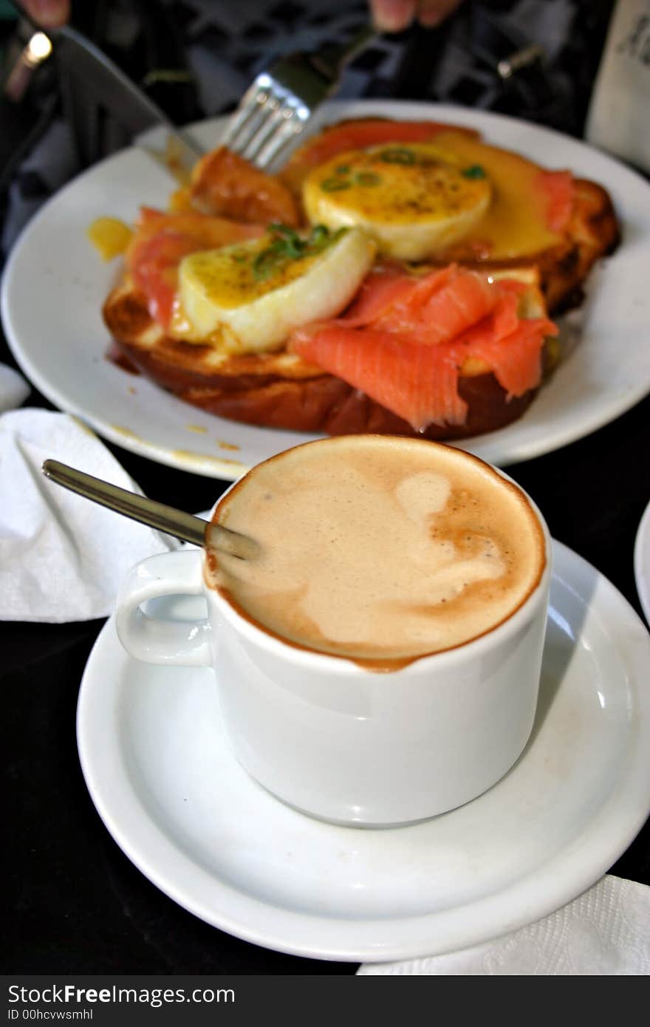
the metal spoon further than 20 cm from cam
Yes.
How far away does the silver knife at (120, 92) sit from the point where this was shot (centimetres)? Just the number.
64.3
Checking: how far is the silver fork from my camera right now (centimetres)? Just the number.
63.9
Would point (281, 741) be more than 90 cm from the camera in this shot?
No.
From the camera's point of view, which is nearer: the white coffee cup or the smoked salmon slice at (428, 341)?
white coffee cup
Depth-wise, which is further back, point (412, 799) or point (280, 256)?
point (280, 256)
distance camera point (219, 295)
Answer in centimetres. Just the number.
53.7
